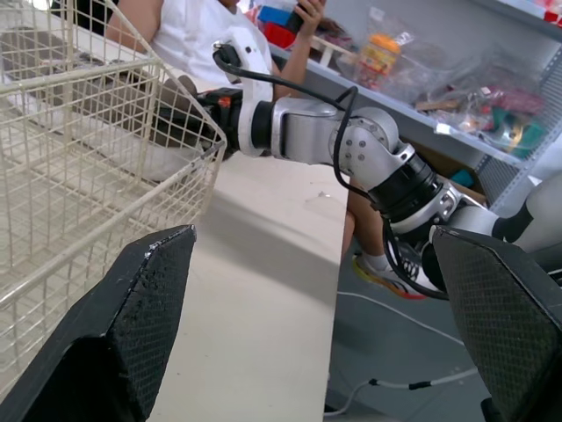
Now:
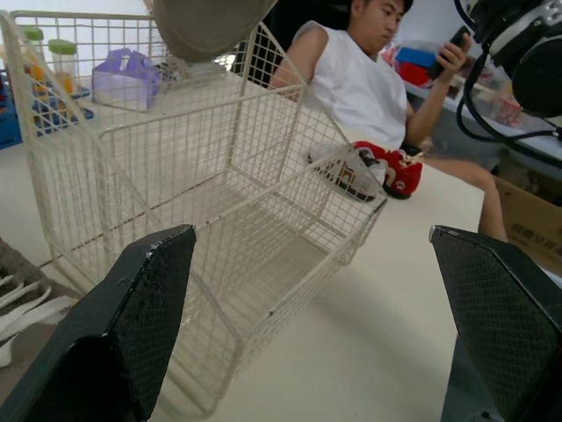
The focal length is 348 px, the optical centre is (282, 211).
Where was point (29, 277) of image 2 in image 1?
out of view
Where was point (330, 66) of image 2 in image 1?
[179, 11]
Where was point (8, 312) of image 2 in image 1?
out of view
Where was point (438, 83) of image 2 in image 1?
[300, 39]
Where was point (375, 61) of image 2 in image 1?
[233, 13]
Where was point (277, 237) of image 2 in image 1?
[80, 216]
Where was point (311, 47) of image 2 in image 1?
out of view
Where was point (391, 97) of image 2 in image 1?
hidden
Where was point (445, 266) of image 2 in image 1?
on the gripper
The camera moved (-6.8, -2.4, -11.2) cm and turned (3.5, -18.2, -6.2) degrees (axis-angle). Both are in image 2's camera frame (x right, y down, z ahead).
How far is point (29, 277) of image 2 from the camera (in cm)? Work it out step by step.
In image 1: out of view, so can't triangulate
Depth by eye ≈ 25.5 cm
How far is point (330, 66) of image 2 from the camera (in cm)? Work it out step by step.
In image 1: (179, 11)
Lens distortion: small
Corrected for the turn = (179, 11) rotated by (-3.5, 18.2, 6.2) degrees = (313, 41)
Disparity in y = 41 - 66 = -25 px
Pixels from centre = 41 - 211 = -170 px
Depth = (focal length · move down - pixels from centre · move ahead) / disparity = (348 · (-2.4) - (-170) · (-11.2)) / (-25) = (-835.2 - 1904) / (-25) = -2739.2 / (-25) = 109.6 cm
